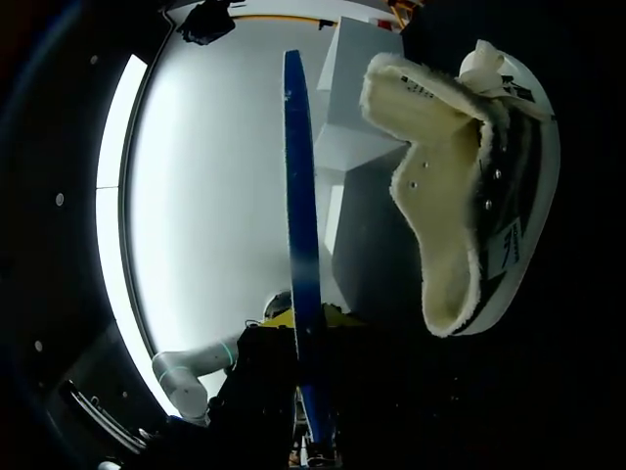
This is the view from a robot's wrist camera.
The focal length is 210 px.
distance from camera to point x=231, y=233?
approx. 151.5 cm
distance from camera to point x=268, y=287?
approx. 163.2 cm
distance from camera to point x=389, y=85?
approx. 10.5 cm
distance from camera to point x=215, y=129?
approx. 134.0 cm
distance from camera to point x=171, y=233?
approx. 145.7 cm
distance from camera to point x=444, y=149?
approx. 12.3 cm
